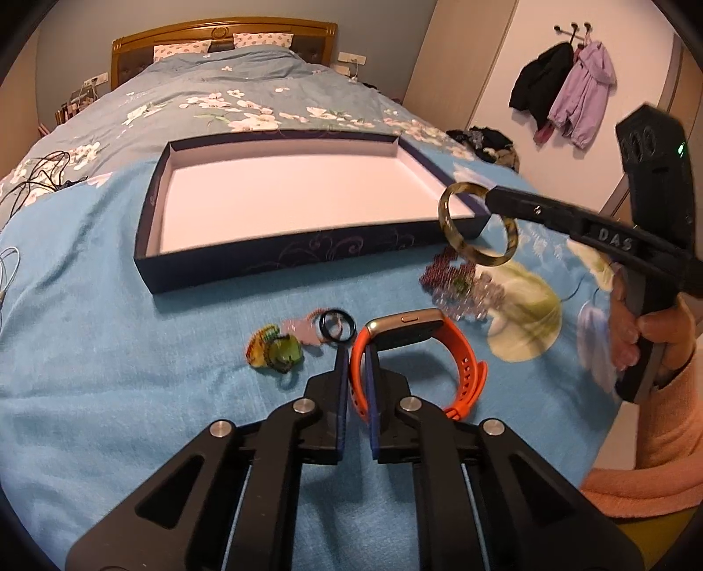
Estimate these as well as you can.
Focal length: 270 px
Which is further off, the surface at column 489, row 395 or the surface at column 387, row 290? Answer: the surface at column 387, row 290
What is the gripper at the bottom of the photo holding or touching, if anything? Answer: Its jaws are at the orange band of a watch-like wristband.
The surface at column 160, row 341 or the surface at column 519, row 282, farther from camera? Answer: the surface at column 519, row 282
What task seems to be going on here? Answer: Small accessories seem to be getting picked up with grippers, perhaps to go into the open box.
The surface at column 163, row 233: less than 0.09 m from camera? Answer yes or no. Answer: no
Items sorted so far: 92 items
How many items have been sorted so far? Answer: So far, 92 items have been sorted.
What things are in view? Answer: In view are a bed with a floral sheet, two pillows, a shallow open box, an orange wristband, a ring-shaped bangle, some small colorful trinkets, black grippers, a person's hand and clothes on wall hooks.
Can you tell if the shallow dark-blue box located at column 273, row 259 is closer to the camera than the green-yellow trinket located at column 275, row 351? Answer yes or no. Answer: no
